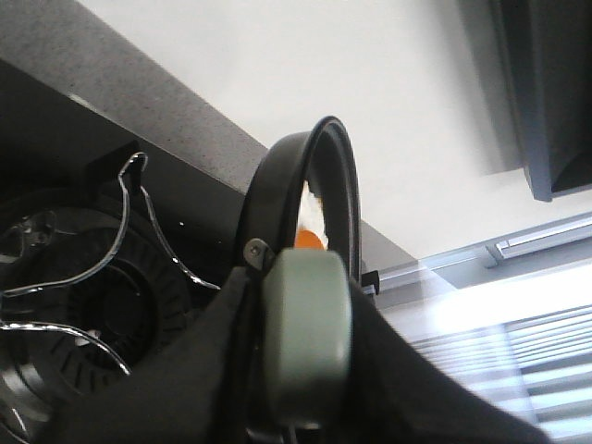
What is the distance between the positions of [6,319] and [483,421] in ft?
0.721

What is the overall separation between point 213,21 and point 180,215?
18.3 cm

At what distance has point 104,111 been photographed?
378 mm

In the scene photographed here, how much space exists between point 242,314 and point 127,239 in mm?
234

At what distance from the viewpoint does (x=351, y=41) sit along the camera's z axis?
469 millimetres

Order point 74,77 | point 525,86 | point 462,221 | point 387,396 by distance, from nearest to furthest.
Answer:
point 387,396
point 74,77
point 525,86
point 462,221

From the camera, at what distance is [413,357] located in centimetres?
8.1

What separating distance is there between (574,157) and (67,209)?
73.1 cm

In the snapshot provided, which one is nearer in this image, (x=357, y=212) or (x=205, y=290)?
(x=357, y=212)

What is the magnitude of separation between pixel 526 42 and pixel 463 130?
0.846ft

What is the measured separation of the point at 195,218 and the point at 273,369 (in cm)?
36.7

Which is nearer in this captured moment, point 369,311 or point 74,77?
point 369,311

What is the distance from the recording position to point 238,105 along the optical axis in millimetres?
548

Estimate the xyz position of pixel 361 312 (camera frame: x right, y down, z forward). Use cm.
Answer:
(1.4, 2.4, 9.8)

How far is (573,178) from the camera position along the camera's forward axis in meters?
0.732

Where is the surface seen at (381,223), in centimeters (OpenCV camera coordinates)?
(18.0, 4.7, 96.4)

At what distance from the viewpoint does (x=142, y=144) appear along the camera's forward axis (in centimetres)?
40.7

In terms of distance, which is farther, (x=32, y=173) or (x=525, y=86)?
(x=525, y=86)

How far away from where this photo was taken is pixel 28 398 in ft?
0.783

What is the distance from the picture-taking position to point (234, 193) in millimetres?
523

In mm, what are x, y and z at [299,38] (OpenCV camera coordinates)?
(2, -164, 458)

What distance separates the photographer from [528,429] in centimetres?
6.1

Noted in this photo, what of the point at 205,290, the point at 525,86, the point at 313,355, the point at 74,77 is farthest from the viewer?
the point at 525,86
